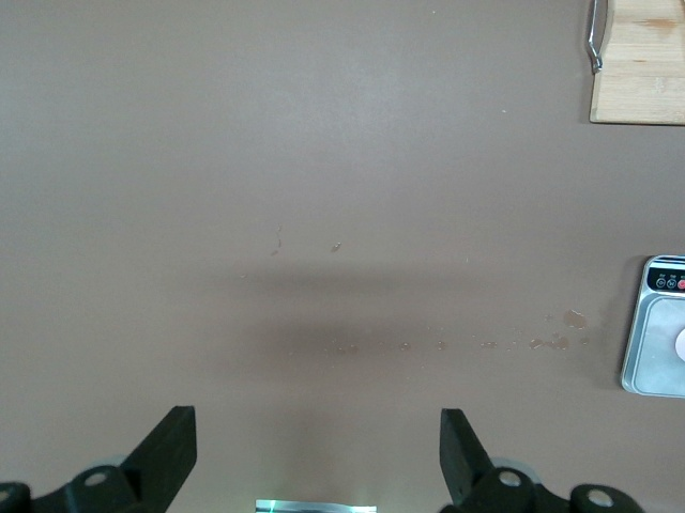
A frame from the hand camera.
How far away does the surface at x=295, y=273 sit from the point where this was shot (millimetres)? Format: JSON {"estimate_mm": 592}
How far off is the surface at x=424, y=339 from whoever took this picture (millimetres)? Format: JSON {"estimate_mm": 607}
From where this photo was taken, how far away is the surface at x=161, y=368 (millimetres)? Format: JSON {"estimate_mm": 627}
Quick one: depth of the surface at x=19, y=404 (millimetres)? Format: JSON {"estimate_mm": 646}
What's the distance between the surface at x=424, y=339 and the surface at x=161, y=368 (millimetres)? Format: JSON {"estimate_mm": 399}
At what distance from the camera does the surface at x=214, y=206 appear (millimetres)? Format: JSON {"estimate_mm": 575}
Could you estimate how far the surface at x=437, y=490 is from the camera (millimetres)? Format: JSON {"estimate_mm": 658}
